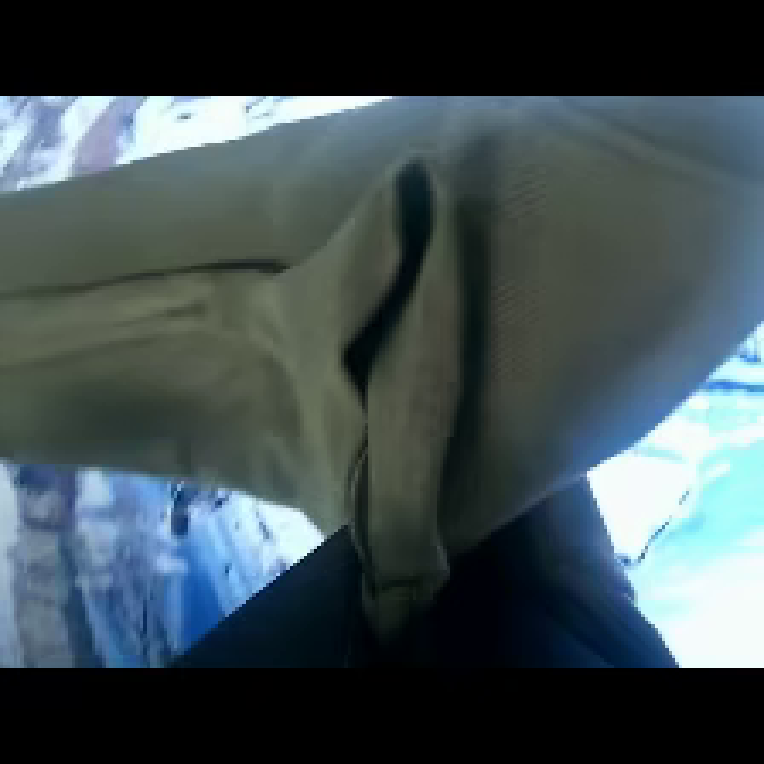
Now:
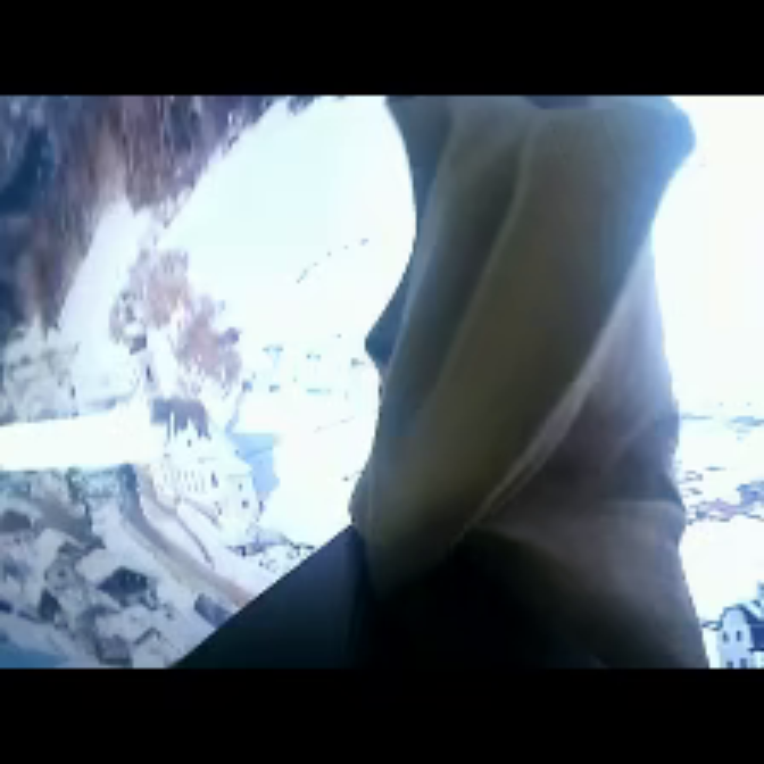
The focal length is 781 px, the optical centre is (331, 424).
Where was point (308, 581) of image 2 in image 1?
on the gripper
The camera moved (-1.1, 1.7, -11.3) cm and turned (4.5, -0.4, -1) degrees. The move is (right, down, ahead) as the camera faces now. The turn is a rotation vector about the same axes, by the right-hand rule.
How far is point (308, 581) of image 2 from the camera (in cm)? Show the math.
In image 1: it moves with the camera, so can't triangulate
Depth ≈ 13.0 cm
